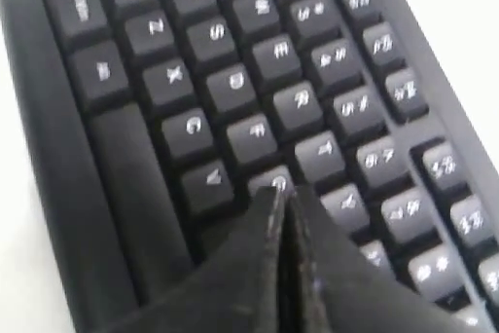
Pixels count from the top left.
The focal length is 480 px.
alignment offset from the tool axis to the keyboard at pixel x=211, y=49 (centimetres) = 2.4 to the left, 3.5 up
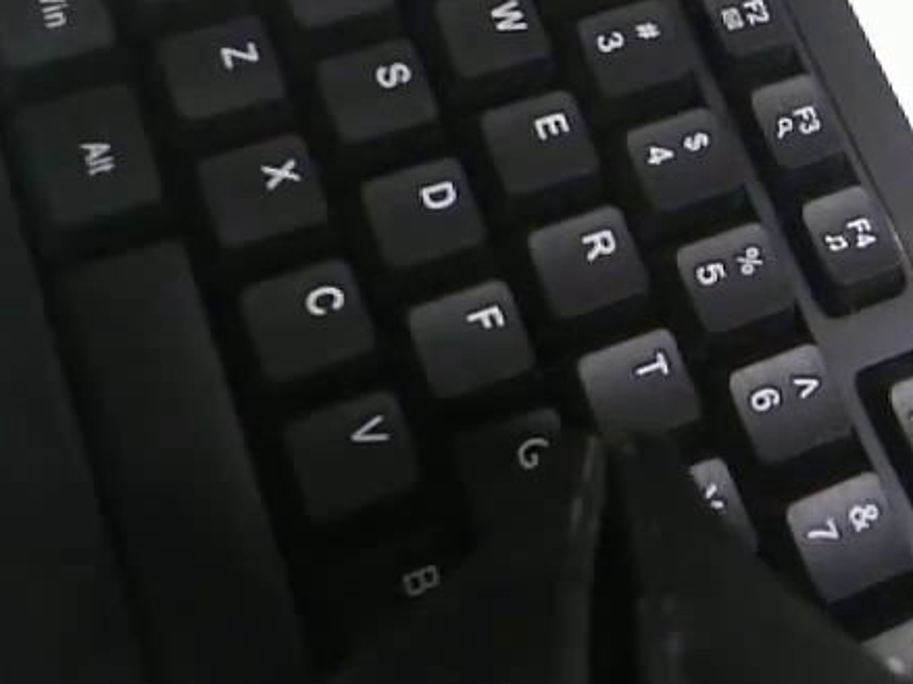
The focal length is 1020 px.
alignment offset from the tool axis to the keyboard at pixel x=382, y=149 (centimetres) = 3.1 to the left, 3.9 up
